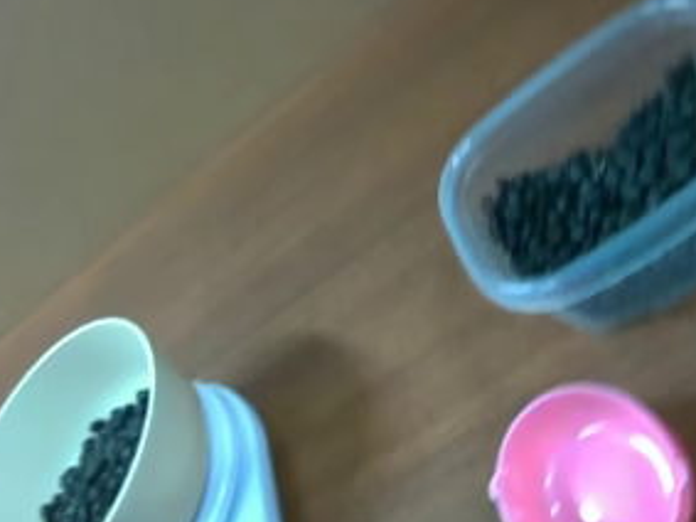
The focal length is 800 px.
The spot at pixel (94, 318) to the spot at pixel (28, 129), how far in centimeters? Reply in plain English.
Estimated: 17.5 centimetres.

distance from camera to the spot at pixel (234, 274) in centimeters? Reply in plain English.
The camera is 60.9 centimetres from the spot at pixel (234, 274).

Can you measure the spot at pixel (665, 116) to the spot at pixel (234, 274) in centimeters? Reply in plain English.
Estimated: 33.9 centimetres.

